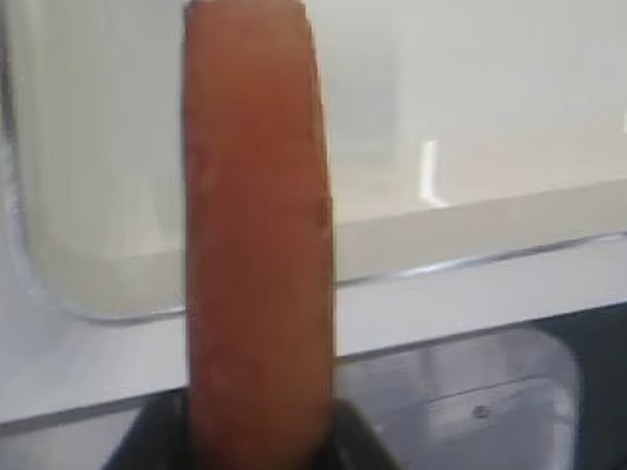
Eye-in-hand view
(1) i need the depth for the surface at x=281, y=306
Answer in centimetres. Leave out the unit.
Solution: 9.8
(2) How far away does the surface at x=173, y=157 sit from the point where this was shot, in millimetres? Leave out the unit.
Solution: 265
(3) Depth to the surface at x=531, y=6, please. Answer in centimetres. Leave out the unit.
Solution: 29.0
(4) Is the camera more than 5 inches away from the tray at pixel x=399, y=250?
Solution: Yes.
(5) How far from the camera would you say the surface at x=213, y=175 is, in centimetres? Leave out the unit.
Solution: 9.9
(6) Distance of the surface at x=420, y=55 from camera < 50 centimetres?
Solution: Yes.
